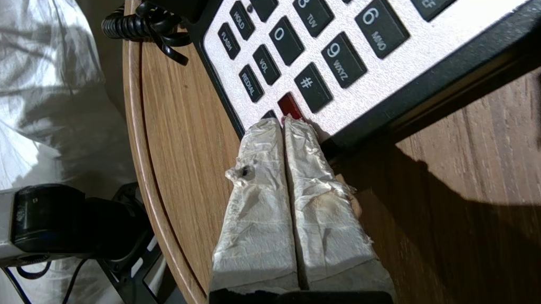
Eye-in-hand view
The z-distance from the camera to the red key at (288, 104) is 0.13 meters.
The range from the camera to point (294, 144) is 0.10 meters.
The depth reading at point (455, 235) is 0.13 meters.
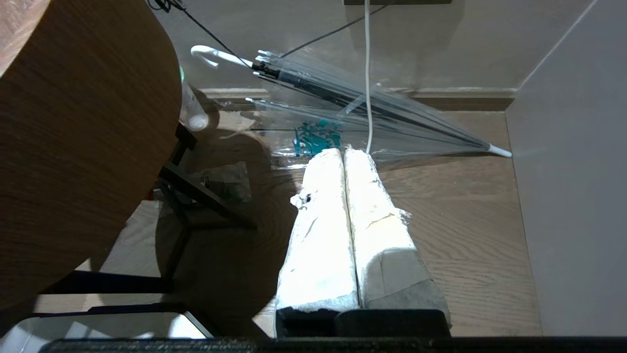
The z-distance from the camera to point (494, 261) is 0.68 meters.
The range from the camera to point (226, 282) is 0.69 meters.
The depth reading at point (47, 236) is 0.24 meters.
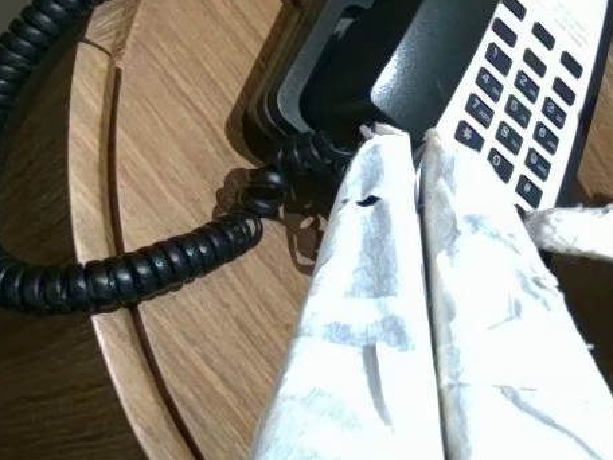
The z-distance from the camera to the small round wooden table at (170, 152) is 0.32 meters.
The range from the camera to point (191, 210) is 0.32 meters.
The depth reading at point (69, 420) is 0.31 meters.
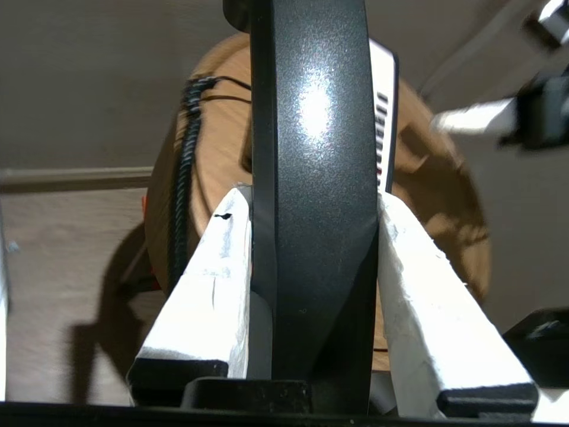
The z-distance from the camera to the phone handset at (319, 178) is 0.09 meters.
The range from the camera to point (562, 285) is 0.94 meters.
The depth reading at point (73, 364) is 0.73 meters.
